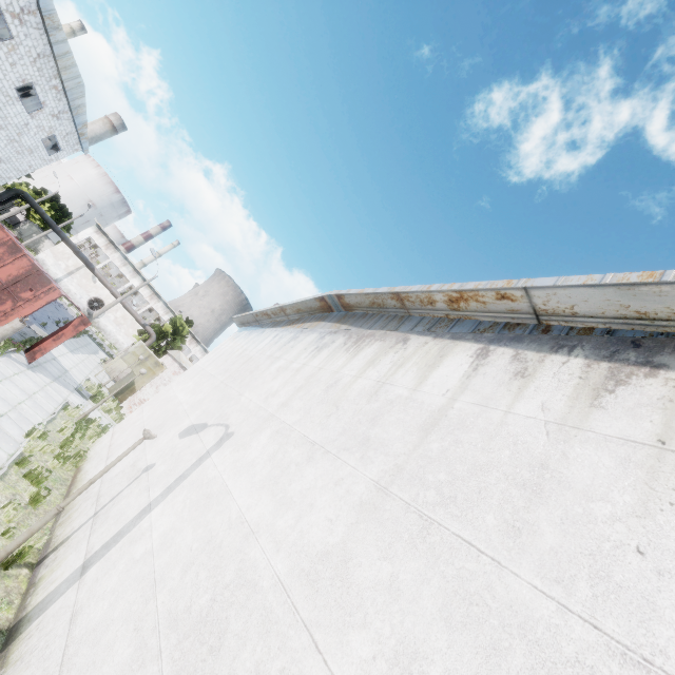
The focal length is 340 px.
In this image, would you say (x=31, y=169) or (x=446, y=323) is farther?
(x=31, y=169)

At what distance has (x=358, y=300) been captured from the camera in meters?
8.34

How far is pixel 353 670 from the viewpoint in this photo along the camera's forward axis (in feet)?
8.12

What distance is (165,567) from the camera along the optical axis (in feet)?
15.2

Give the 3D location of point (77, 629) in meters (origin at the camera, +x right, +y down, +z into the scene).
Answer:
(-3.55, 3.98, 4.61)

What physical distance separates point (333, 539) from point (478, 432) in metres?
1.88

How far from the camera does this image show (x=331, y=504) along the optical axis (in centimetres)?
390

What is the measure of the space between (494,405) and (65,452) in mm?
13627

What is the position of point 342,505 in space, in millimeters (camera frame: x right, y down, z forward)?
(54, 1896, 3805)

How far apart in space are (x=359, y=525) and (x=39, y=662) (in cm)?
491

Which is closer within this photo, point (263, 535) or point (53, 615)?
point (263, 535)

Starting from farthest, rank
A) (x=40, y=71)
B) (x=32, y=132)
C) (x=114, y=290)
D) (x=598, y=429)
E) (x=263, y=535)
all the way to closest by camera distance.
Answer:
1. (x=114, y=290)
2. (x=32, y=132)
3. (x=40, y=71)
4. (x=263, y=535)
5. (x=598, y=429)

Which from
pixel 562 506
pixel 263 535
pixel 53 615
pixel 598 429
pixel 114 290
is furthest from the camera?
pixel 114 290

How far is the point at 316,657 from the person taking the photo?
2.68 m

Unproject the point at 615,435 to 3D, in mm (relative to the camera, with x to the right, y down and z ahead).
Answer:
(2309, 811, 2805)

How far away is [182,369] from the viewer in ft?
79.1

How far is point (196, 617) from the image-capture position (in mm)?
3656

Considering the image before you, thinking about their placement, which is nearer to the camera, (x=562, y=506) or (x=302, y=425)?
(x=562, y=506)

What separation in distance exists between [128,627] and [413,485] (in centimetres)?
394

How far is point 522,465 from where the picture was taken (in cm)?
303

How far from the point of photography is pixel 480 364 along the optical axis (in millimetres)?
4469

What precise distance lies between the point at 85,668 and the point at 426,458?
4676 millimetres

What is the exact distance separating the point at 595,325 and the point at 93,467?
1338 centimetres
